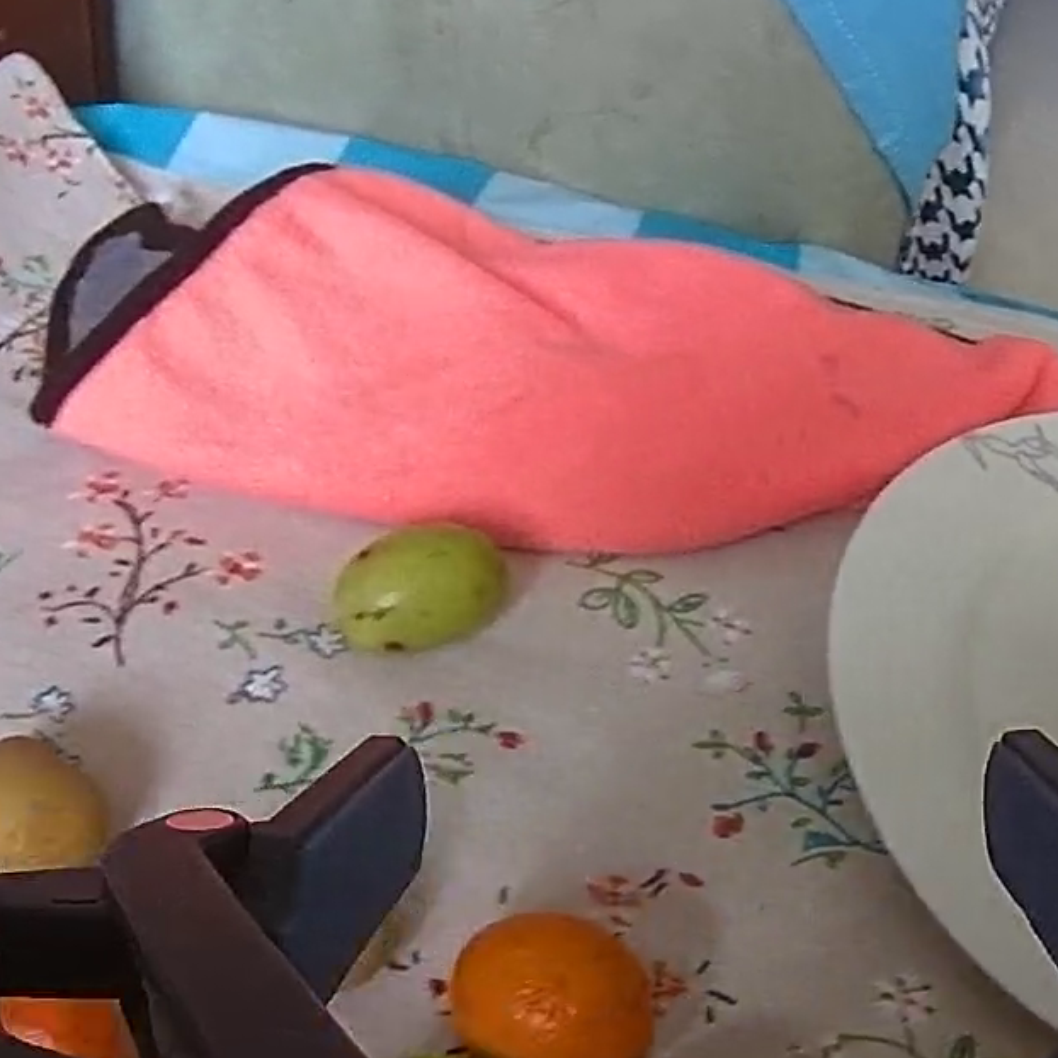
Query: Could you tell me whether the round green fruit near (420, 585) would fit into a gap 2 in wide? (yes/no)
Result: Yes
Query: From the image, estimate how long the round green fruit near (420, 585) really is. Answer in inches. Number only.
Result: 1.5
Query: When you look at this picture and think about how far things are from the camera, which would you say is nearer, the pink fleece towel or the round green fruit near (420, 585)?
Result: round green fruit
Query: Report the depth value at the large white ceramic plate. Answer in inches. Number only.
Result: 11.9
